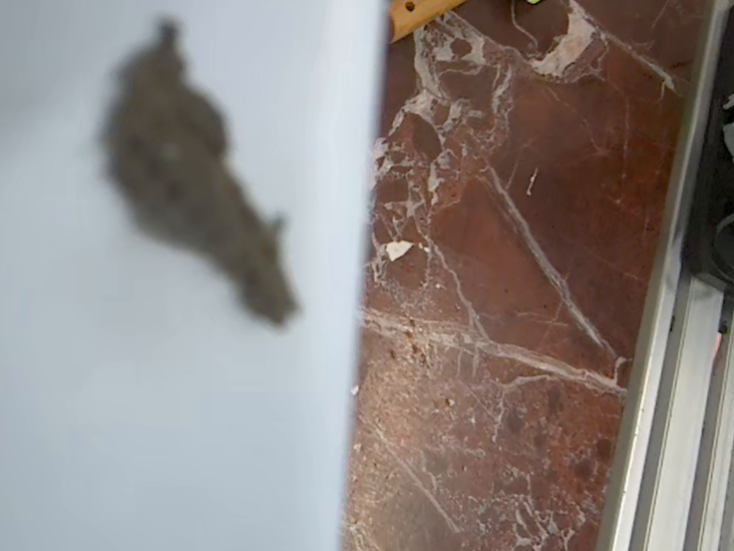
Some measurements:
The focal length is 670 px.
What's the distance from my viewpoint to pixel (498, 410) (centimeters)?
41.0 centimeters from the camera.
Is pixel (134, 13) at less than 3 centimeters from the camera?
no
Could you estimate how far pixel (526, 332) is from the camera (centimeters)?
Depth: 42.7 centimeters.
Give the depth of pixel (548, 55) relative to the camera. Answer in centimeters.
Roughly 47.5 centimeters from the viewpoint.
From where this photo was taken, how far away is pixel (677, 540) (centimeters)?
44.2 centimeters from the camera.
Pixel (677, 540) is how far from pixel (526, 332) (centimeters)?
approx 12.5 centimeters
